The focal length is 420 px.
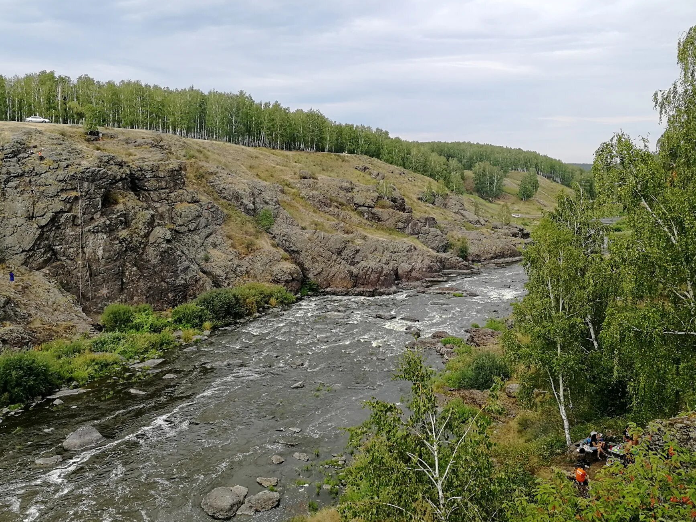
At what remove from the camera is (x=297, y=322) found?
47661 millimetres

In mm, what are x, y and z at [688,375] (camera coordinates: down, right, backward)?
(3767, 11225, -13931)

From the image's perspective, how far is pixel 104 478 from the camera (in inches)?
821

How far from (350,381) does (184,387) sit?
12.2 meters

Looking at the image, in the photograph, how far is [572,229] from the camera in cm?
2729

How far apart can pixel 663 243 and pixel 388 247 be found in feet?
186

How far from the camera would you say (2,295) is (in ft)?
118

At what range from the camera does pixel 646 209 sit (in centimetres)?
1559

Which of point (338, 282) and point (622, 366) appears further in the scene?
point (338, 282)

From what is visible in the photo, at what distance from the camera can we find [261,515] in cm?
1846

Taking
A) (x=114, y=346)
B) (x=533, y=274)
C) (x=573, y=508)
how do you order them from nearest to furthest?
(x=573, y=508), (x=533, y=274), (x=114, y=346)

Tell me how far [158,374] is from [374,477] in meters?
28.3

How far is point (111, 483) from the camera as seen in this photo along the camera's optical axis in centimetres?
2048

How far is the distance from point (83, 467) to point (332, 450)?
41.1ft

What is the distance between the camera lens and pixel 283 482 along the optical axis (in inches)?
814

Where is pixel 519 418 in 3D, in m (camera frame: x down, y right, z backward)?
(9.19, 10.07, -24.95)

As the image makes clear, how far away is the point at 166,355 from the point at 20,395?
11.0 metres

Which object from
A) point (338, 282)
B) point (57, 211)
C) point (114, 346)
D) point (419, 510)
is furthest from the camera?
point (338, 282)

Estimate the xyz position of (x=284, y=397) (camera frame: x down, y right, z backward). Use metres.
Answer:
(9.57, -4.44, -30.13)

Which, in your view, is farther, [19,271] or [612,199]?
[19,271]

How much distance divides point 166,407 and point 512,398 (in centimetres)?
2290

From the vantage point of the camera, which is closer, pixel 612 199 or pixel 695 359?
pixel 695 359

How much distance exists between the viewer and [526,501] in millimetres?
9243
